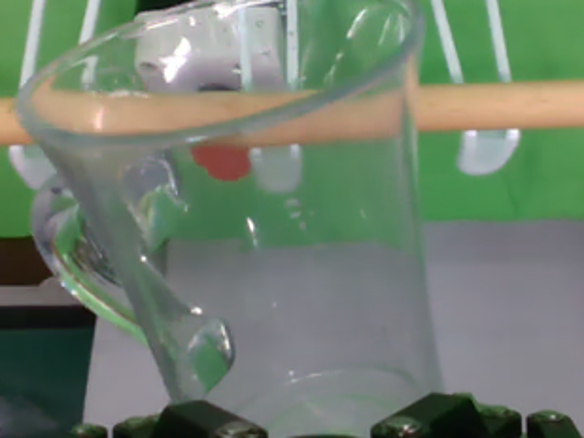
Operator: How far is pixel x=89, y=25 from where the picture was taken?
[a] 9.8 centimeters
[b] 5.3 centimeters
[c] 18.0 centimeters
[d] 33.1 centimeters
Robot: [d] 33.1 centimeters
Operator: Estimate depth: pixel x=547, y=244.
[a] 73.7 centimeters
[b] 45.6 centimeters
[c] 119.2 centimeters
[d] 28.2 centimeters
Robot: [a] 73.7 centimeters
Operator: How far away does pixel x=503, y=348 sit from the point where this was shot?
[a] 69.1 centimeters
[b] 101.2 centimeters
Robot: [a] 69.1 centimeters
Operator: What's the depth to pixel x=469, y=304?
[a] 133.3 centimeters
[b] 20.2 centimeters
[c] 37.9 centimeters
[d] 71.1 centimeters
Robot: [d] 71.1 centimeters
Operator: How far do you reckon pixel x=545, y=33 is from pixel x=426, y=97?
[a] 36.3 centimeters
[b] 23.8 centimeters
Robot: [b] 23.8 centimeters
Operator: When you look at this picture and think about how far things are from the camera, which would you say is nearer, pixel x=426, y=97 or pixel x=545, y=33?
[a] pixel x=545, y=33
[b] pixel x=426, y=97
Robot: [b] pixel x=426, y=97
